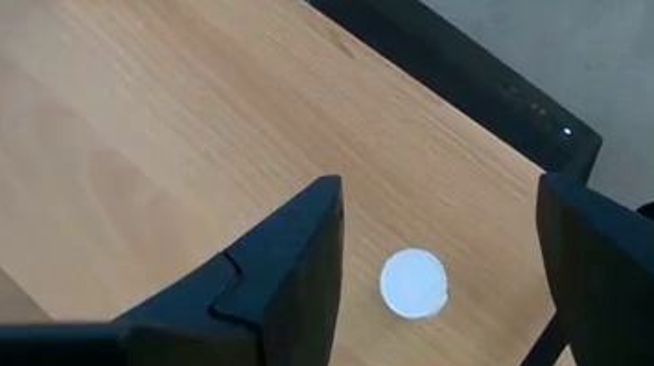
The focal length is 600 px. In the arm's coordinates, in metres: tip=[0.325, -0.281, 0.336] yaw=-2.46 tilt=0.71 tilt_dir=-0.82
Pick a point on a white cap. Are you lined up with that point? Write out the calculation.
White cap: pixel (411, 273)
Going straight down, the gripper lands at: (438, 260)
Gap right in the image ≈ -0.010 m
Gap up in the image ≈ -0.005 m
Image right, in the arm's axes = (cos(yaw), sin(yaw)) = (cos(-2.46), sin(-2.46)) = (-0.777, -0.630)
Image up, in the arm's axes = (-sin(yaw), cos(yaw)) = (0.630, -0.777)
Move = gap right * image right + gap up * image up = -0.010 * (-0.777, -0.630) + (-0.005) * (0.630, -0.777) = (0.005, 0.010) m
Target = tip + move = (0.325, -0.281) + (0.005, 0.010) = (0.330, -0.271) m
Distance to move = sqrt(0.005^2 + 0.010^2) = 0.011 m
Lined up (within 0.02 m)? 0.011 < 0.02, so yes
